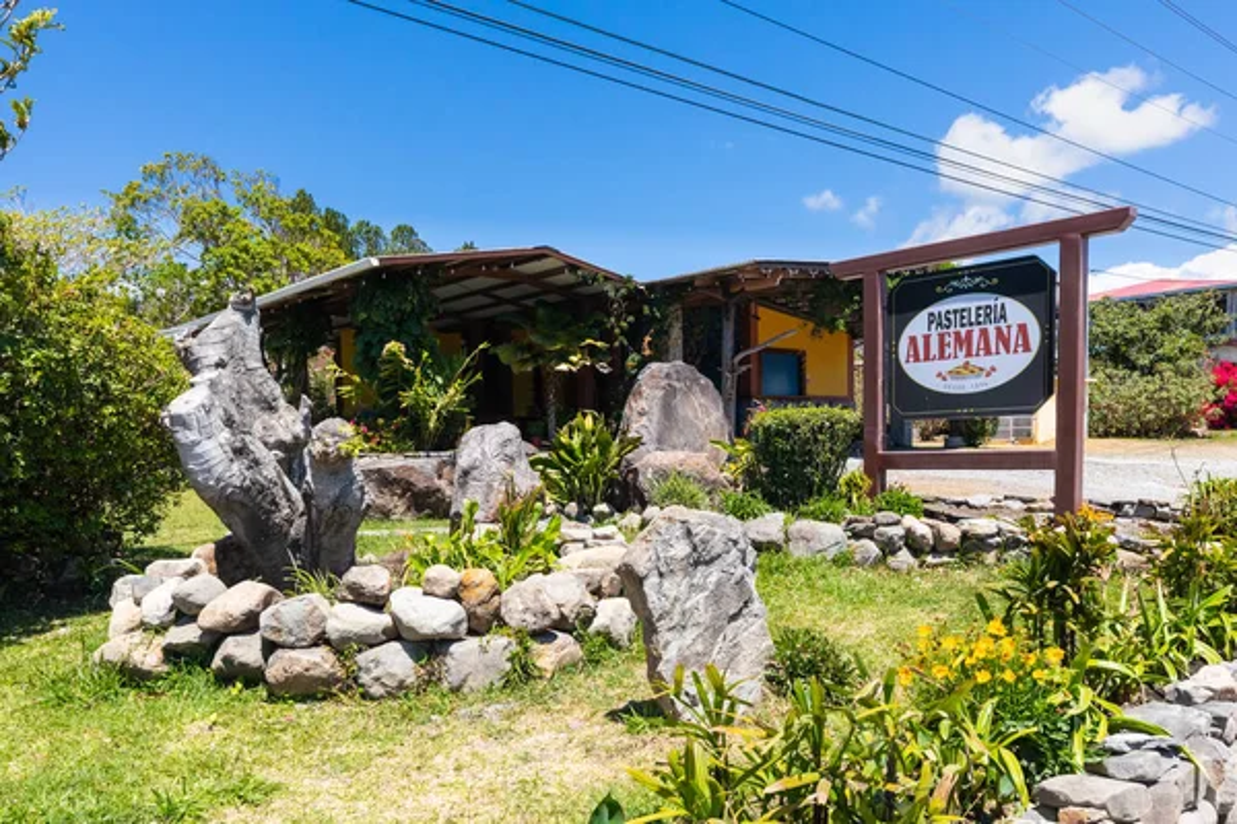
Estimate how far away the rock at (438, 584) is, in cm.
472.7
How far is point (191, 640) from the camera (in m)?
4.715
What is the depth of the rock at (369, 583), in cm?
470.7
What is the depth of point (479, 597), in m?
4.707
